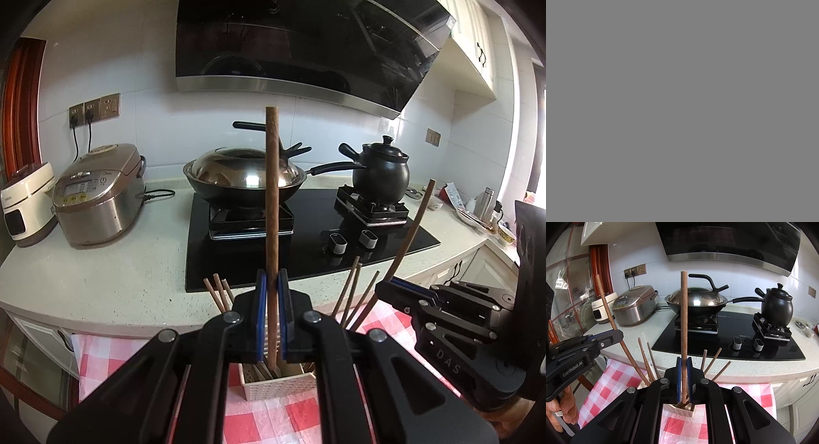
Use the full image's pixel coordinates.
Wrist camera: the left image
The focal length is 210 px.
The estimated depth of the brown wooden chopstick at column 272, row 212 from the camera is 11.0 cm.
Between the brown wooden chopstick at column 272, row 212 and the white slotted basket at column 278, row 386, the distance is 24.6 cm.
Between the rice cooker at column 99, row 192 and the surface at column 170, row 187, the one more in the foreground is the rice cooker at column 99, row 192.
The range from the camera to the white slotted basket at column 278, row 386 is 21.9 cm.
